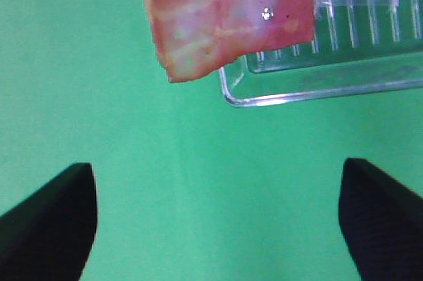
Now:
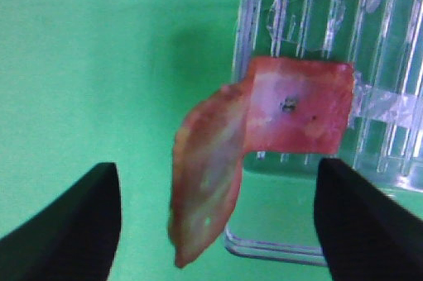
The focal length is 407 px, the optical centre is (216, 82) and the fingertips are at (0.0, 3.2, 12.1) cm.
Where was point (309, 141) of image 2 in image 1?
[289, 35]
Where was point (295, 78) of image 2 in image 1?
out of view
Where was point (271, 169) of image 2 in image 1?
[271, 65]
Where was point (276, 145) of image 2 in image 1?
[267, 44]
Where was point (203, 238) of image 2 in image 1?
[188, 71]
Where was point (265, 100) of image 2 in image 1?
[248, 13]
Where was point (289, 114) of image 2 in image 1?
[269, 19]
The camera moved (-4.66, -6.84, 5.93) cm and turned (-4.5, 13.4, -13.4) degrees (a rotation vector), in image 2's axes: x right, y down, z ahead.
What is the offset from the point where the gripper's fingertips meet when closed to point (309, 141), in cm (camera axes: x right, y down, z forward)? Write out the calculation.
Same point in image 1: (289, 35)
Lens distortion: small
Without the rotation = (289, 35) rotated by (4.5, -13.4, 13.4) degrees = (207, 11)
Parallax in y = 11 − 141 = -130 px
Pixels from centre = 11 − 82 = -71 px
Depth = (focal length × move down − pixels from centre × move ahead) ÷ parallax = (407 × (-6.84) − (-71) × 5.93) ÷ (-130) = (-2783.88 − (-421.03)) ÷ (-130) = -2362.85 ÷ (-130) = 18.2 cm
Right of the camera = (x − centre x) × depth ÷ focal length = (309 − 216) × 18.2 ÷ 407 = 4.2 cm
Down from the camera = (y − centre y) × depth ÷ focal length = (141 − 82) × 18.2 ÷ 407 = 2.6 cm
Offset = (right, down, depth) − fingertips = (4.2, 2.6, 18.2) − (0.0, 3.2, 12.1) = (4.2, -0.6, 6.1) cm
Would closing now pinch that exact spot? no
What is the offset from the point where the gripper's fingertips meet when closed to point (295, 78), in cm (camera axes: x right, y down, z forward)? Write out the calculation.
Same point in image 1: out of view, so can't triangulate
Estimated depth ≈ 17.5 cm
Right of the camera = (x − centre x) × depth ÷ focal length = (295 − 216) × 17.5 ÷ 407 = 3.4 cm
Down from the camera = (y − centre y) × depth ÷ focal length = (78 − 82) × 17.5 ÷ 407 = -0.2 cm
Offset = (right, down, depth) − fingertips = (3.4, -0.2, 17.5) − (0.0, 3.2, 12.1) = (3.4, -3.4, 5.4) cm
Would closing now pinch that exact spot? no
